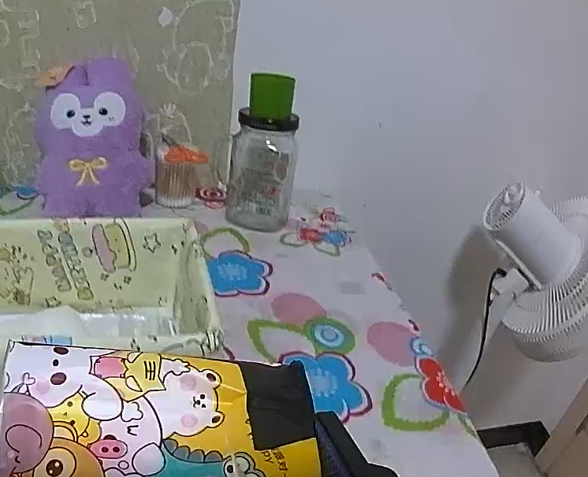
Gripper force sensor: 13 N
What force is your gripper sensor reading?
My gripper force sensor reads 13 N.
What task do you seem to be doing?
I seem to be moving a cartoon-printed pack into or out of the bin on the table.
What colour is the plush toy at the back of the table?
Purple, with a white face
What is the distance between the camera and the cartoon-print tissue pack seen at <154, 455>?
89 millimetres.
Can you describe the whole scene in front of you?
I see a table covered with a flower-patterned cloth, holding a plush toy, a container of cotton swabs, a glass jar and a pale yellow patterned bin. A pack printed with cartoon animals is close to me in front of the bin. A white fan stands to the right, near a plain wall.
